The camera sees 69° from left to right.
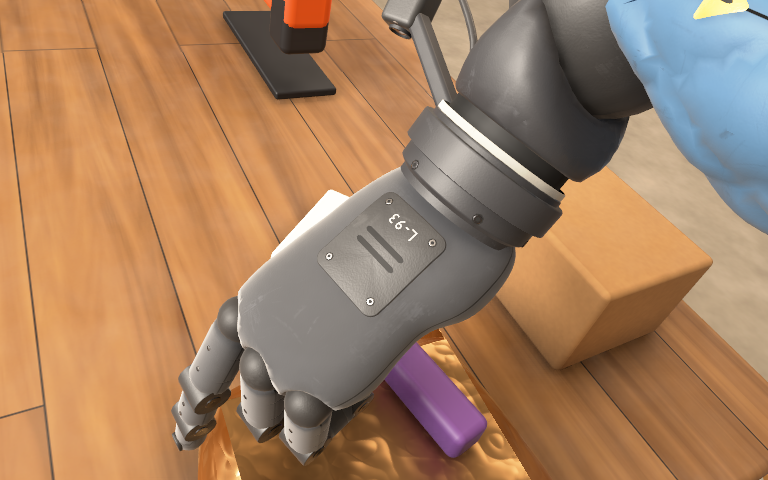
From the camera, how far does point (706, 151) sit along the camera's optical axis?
0.143m

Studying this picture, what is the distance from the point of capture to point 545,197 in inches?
7.56

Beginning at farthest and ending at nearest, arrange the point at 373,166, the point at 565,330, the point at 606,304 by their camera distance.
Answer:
the point at 373,166
the point at 565,330
the point at 606,304

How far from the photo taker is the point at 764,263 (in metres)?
1.949

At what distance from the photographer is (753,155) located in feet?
0.415

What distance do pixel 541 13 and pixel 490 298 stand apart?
0.101 metres

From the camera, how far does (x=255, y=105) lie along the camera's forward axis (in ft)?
2.001

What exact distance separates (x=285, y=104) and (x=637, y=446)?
1.556 feet

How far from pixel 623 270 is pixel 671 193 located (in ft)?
6.638

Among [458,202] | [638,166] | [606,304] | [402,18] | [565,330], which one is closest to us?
[458,202]

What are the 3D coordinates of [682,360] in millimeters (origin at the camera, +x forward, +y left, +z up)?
(462, -247, -100)

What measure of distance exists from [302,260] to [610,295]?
24.0 centimetres

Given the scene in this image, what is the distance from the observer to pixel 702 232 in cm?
201.1

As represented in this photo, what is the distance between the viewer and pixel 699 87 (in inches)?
5.36

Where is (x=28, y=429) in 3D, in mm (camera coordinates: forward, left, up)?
(321, 205, -109)

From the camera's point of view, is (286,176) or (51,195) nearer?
(51,195)

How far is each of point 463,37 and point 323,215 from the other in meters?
2.649

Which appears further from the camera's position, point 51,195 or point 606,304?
point 51,195

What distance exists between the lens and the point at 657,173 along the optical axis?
2.254m

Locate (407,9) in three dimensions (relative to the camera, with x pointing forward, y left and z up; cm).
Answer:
(24.9, -1.0, 10.3)

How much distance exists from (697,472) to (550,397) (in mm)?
109

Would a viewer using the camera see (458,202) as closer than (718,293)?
Yes

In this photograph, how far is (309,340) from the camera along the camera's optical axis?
20.1 centimetres
